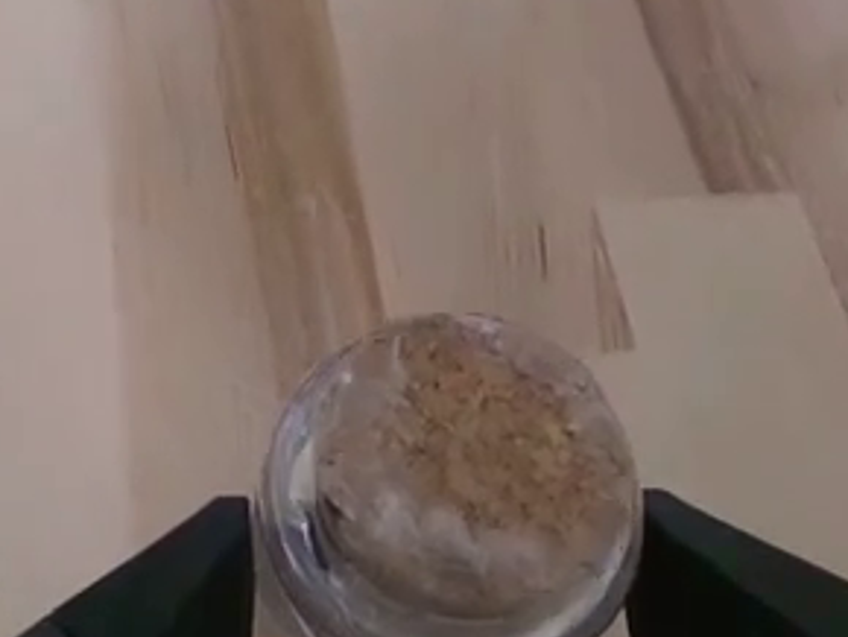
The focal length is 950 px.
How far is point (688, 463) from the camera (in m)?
0.16
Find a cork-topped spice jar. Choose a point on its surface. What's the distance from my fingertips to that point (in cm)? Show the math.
Where the fingertips would meet: at (446, 536), depth ≈ 10.9 cm
Cork-topped spice jar: at (451, 492), depth ≈ 9.2 cm
Ahead = object depth − fingertip depth = 9.2 − 10.9 = -1.7 cm
Right of the fingertips ≈ -0.1 cm
Down from the fingertips ≈ -0.7 cm
Straight-line distance = √(ahead² + right² + down²) = √((-1.7)² + (-0.1)² + (-0.7)²) = 1.8 cm
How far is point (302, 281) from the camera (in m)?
0.17
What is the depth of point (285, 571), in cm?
9.4
